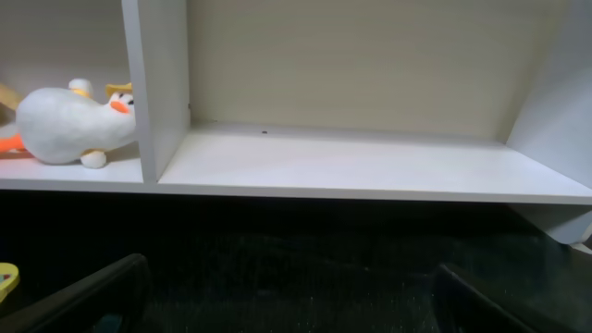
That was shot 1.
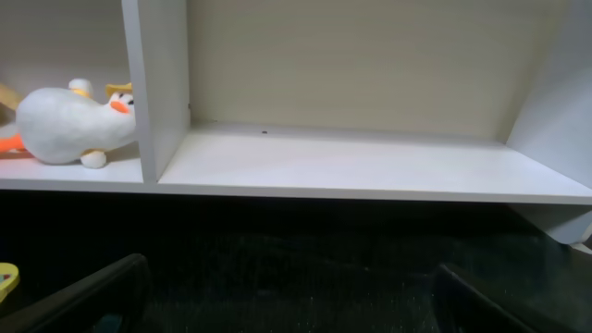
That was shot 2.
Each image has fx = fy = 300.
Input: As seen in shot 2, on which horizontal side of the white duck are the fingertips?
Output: right
